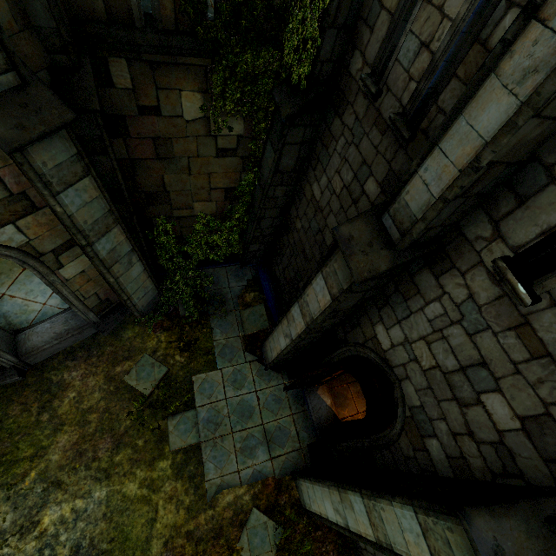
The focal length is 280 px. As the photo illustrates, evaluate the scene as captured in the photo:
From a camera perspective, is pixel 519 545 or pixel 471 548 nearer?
pixel 519 545

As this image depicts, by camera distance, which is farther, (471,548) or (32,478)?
(32,478)

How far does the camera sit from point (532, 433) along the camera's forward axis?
2.62 meters

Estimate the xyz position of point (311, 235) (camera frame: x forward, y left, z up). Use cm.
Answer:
(625, -75, 95)

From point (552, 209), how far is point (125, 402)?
8.59 meters

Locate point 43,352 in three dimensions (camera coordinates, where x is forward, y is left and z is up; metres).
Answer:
(7.06, 5.97, -1.89)

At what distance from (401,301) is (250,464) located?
551cm

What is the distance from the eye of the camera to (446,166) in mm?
2590

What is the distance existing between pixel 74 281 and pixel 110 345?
2.30 meters

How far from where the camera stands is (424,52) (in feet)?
10.3

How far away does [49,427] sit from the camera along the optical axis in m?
6.52

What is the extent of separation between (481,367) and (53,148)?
6257 mm

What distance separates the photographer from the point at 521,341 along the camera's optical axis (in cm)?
263

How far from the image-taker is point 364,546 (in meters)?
5.59

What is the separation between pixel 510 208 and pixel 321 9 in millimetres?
3806

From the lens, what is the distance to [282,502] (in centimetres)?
630

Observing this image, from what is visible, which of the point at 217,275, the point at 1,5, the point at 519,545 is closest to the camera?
the point at 519,545

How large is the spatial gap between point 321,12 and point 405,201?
3225 millimetres

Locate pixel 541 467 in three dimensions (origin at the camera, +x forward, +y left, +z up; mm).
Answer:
(2588, -2454, -1767)

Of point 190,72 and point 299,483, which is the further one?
point 299,483

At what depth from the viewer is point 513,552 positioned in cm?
223

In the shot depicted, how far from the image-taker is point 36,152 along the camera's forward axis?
3879 millimetres

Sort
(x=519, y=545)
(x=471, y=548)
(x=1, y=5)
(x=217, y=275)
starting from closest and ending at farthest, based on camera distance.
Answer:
1. (x=519, y=545)
2. (x=471, y=548)
3. (x=1, y=5)
4. (x=217, y=275)
